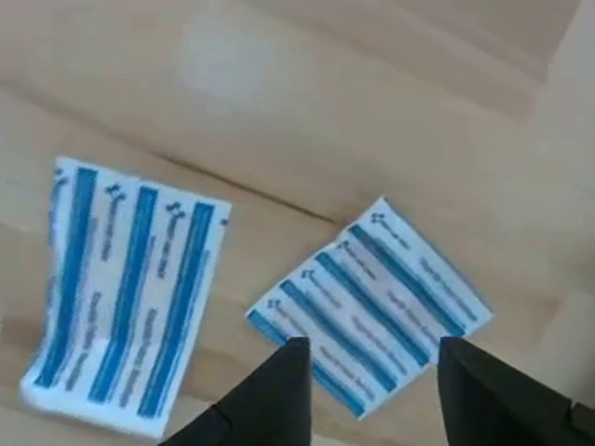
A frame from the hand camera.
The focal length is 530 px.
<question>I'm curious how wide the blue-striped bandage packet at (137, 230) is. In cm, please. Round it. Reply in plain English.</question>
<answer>The blue-striped bandage packet at (137, 230): about 5 cm.</answer>
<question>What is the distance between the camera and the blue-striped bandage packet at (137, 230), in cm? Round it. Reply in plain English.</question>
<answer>About 17 cm from the camera.</answer>
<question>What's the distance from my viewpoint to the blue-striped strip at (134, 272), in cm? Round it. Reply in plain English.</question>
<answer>Looks like 18 cm.</answer>
